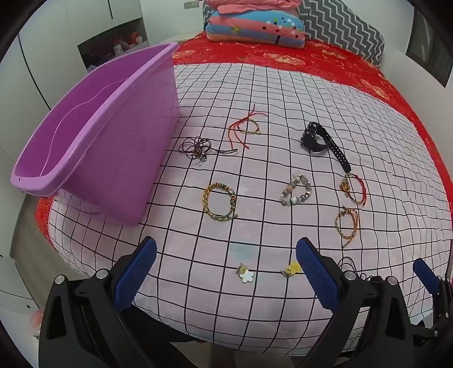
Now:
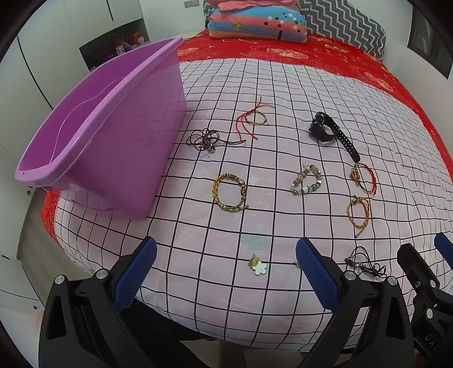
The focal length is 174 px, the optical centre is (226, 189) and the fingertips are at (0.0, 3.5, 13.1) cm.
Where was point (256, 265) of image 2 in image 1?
[243, 273]
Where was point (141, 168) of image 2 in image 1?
[133, 176]
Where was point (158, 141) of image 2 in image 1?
[151, 148]
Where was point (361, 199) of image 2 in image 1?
[350, 210]
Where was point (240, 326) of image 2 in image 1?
[228, 330]
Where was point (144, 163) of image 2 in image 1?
[136, 171]
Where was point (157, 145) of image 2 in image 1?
[150, 151]
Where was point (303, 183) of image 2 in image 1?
[292, 193]
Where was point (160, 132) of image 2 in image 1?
[153, 138]
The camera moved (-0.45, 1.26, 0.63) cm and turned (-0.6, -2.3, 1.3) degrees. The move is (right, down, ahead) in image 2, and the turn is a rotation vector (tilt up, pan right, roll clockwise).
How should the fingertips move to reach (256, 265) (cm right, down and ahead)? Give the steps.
Same point in image 1: (243, 273)
Lens distortion: small
Without the rotation = (243, 273) rotated by (0.6, 2.3, -1.3) degrees = (252, 271)
Parallax in y = 271 - 265 = 6 px, too small to triangulate
Depth: about 21.9 cm
Right of the camera: about 4.0 cm
Down from the camera: about 10.3 cm
Offset = (right, down, depth) - fingertips = (4.0, 10.3, 21.9) - (0.0, 3.5, 13.1) = (4.0, 6.8, 8.8) cm
Would closing now pinch that exact spot? no
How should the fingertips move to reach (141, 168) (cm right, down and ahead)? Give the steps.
Same point in image 1: (133, 176)
Lens distortion: too large to triangulate
Depth: about 22.2 cm
Right of the camera: about -12.1 cm
Down from the camera: about -3.0 cm
Offset = (right, down, depth) - fingertips = (-12.1, -3.0, 22.2) - (0.0, 3.5, 13.1) = (-12.1, -6.5, 9.1) cm
Would closing now pinch that exact spot? no
